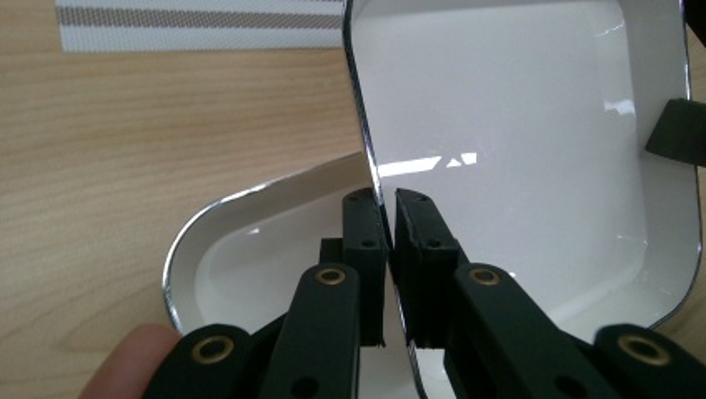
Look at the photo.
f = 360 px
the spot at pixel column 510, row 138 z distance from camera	145 mm
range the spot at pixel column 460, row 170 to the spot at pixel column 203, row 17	154 mm
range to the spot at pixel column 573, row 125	162 mm
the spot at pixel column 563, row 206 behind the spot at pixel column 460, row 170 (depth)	25 mm
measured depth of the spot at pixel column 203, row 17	187 mm
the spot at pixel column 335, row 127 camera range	192 mm
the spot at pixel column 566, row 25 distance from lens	163 mm
